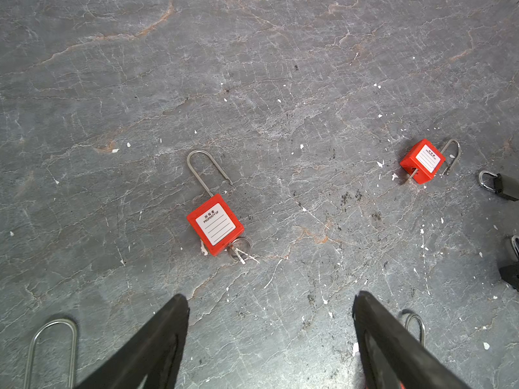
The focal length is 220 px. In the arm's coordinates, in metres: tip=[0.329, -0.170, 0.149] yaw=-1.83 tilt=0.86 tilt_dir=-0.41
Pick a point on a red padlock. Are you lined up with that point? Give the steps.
Red padlock: at (215, 224)
Where the gripper would land if lowered vertically: (246, 292)
Offset right in the picture ≈ -0.034 m
Offset up in the picture ≈ 0.059 m
Picture right, in the arm's axes = (cos(yaw), sin(yaw)) = (cos(-1.83), sin(-1.83)) = (-0.256, -0.967)
Picture up, in the arm's axes = (-sin(yaw), cos(yaw)) = (0.967, -0.256)
Move = offset right · picture right + offset up · picture up = -0.034 · (-0.256, -0.967) + 0.059 · (0.967, -0.256) = (0.066, 0.018) m
Target = tip + move = (0.329, -0.170) + (0.066, 0.018) = (0.395, -0.152) m
Distance to move = √(0.066² + 0.018²) = 0.068 m
Lined up (within 0.02 m)? 0.068 ≥ 0.02, so no
